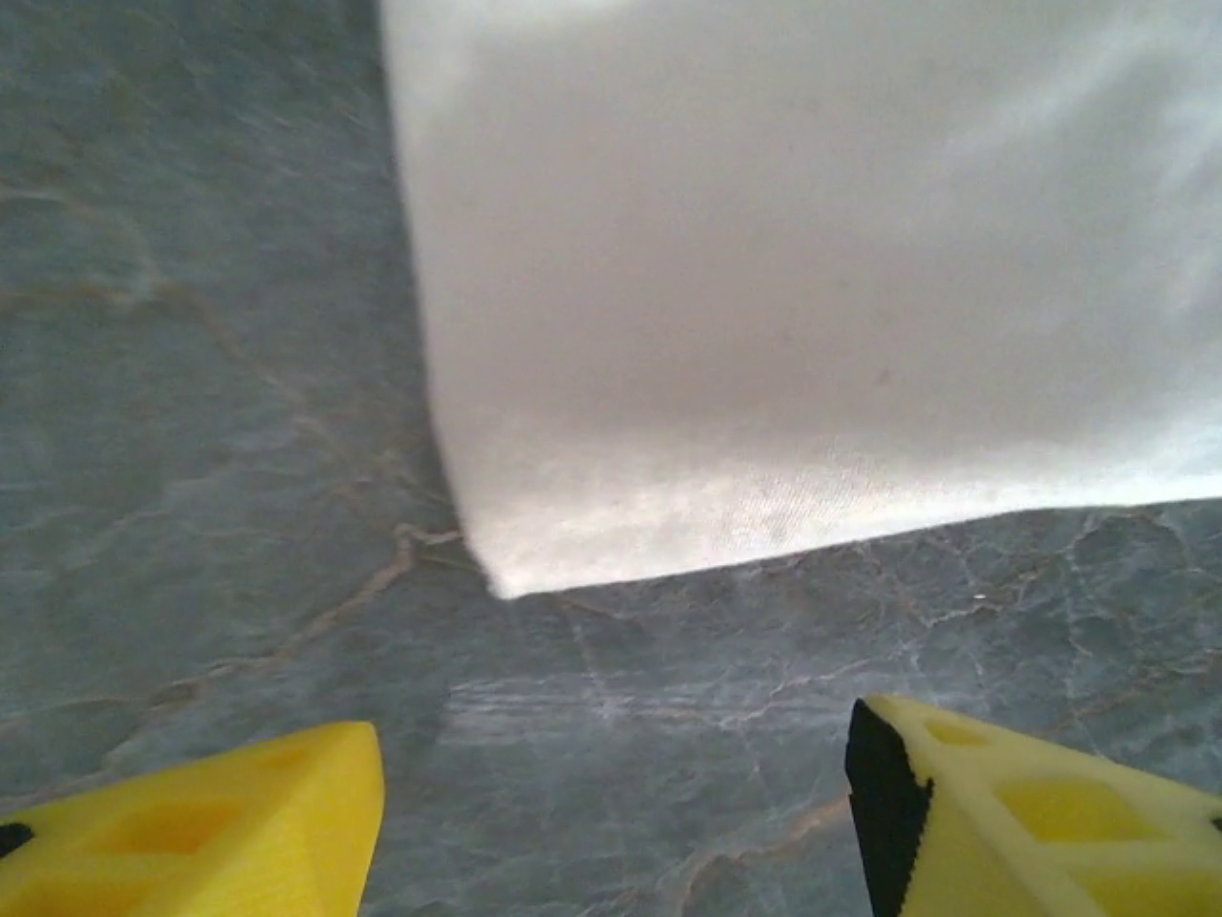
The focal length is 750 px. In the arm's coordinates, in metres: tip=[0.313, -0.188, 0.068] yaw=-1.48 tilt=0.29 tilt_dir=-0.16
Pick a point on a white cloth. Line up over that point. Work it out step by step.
White cloth: pixel (787, 276)
Going straight down, the gripper lands at: (592, 589)
Offset right in the image ~ 0.036 m
Offset up in the image ~ 0.059 m
Image right, in the arm's axes = (cos(yaw), sin(yaw)) = (cos(-1.48), sin(-1.48)) = (0.091, -0.996)
Image up, in the arm's axes = (-sin(yaw), cos(yaw)) = (0.996, 0.091)
Move = offset right * image right + offset up * image up = 0.036 * (0.091, -0.996) + 0.059 * (0.996, 0.091) = (0.062, -0.030) m
New position = tip + move = (0.313, -0.188) + (0.062, -0.030) = (0.375, -0.218) m
Distance to move = sqrt(0.062**2 + (-0.030)**2) = 0.069 m
Lined up already (within 0.02 m)? 0.069 >= 0.02, so no
